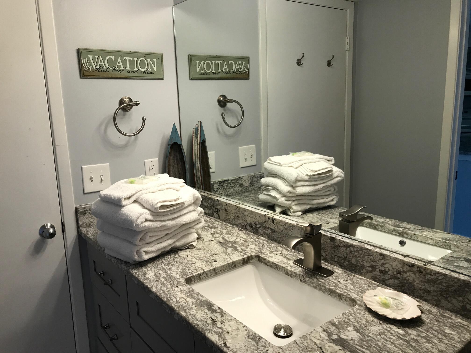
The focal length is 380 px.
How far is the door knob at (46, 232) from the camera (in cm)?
164.7
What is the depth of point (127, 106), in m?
1.73
